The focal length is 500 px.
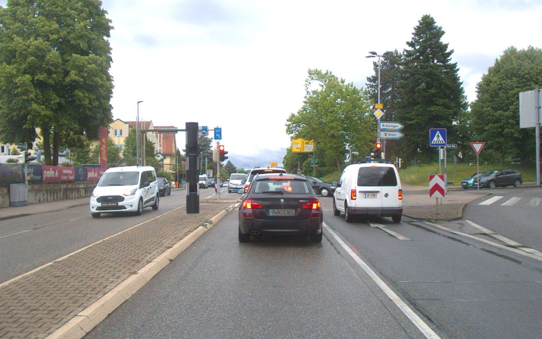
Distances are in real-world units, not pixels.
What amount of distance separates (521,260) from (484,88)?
5492cm

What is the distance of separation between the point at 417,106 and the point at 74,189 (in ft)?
151

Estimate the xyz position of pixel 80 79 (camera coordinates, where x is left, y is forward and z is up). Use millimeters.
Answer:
(15246, 40718, 6846)

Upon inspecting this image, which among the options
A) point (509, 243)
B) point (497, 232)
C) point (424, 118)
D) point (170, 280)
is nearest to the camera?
point (170, 280)

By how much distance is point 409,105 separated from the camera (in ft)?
218

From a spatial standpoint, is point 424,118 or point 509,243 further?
point 424,118

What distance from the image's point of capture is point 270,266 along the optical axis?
8.24 m

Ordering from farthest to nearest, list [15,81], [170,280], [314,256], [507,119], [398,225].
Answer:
[507,119] > [15,81] > [398,225] > [314,256] > [170,280]

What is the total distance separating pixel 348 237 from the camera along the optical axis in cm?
1210

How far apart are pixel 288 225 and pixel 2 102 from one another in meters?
36.5

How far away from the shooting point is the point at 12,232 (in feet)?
48.9

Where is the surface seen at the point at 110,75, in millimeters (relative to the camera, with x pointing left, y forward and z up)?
(14732, 46603, 8210)

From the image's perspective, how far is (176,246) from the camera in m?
9.84

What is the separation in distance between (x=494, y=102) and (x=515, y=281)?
63094 mm

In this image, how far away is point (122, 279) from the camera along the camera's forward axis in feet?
22.2

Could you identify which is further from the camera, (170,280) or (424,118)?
(424,118)

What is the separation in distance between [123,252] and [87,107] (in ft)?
116

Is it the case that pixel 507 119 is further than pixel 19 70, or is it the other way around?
pixel 507 119

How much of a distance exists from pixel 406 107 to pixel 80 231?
5864cm

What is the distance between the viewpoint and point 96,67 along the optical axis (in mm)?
42083

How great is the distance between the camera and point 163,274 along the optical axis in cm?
765

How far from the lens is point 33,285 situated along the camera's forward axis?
6.36 meters

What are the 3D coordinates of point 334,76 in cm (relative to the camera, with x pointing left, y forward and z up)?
(-770, 6098, 1079)
